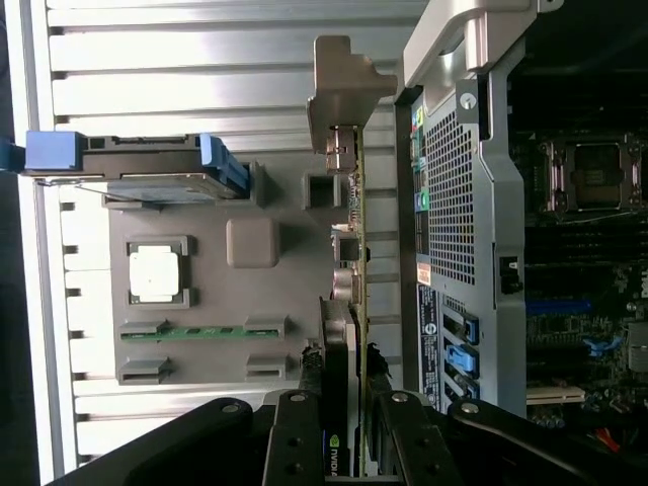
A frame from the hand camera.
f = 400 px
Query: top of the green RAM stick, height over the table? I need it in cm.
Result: It reaches 3.6 centimeters.
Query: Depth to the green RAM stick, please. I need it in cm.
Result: It's roughly 34.5 centimeters from the lens.
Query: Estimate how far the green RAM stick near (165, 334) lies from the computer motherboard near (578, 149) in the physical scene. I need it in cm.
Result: My estimate is 40.4 centimeters.
